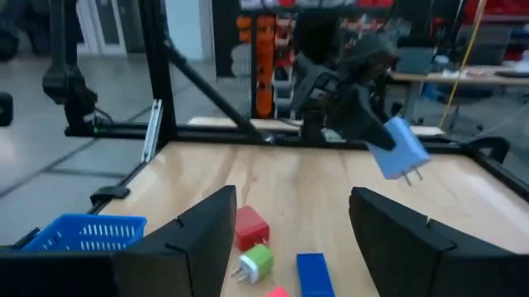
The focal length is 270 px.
<question>how to center the jaws on the blue block at pixel <312, 272>? left or right, up or down, how much
In centimeters, please. Return JSON. Positive means left and down.</question>
<answer>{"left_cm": -4.4, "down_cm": 19.0}</answer>
<question>Lateral offset direction of the red plug block at pixel <252, 228> relative to the TCP: left or right? Return JSON.</question>
<answer>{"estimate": "left"}</answer>
